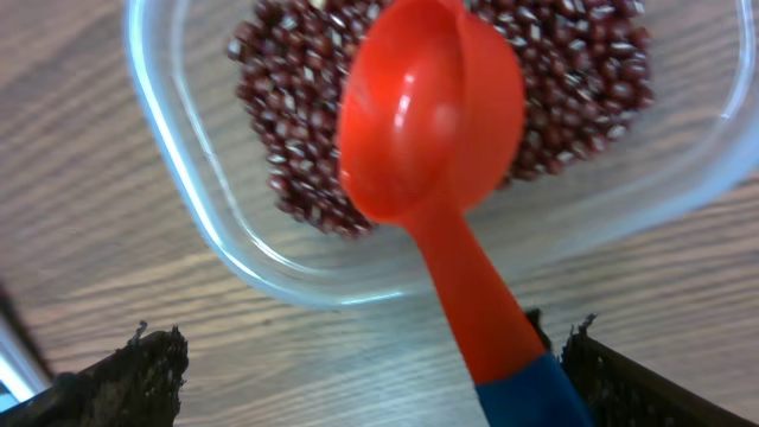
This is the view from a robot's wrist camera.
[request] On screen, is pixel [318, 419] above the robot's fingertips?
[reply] No.
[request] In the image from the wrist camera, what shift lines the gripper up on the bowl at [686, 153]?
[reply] Right: 128 millimeters, up: 27 millimeters.
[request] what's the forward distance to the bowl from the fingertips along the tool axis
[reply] 83 millimeters.
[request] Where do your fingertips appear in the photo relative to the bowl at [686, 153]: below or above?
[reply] Below.
